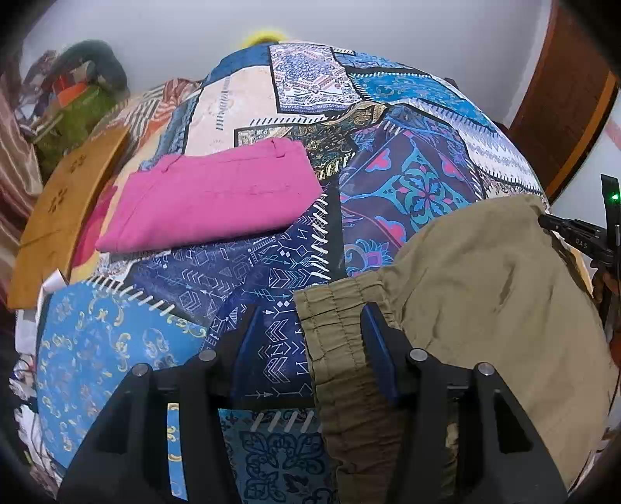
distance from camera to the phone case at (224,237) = can't see any phone case
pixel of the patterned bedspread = (271,271)
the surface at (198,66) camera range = 94.4 centimetres
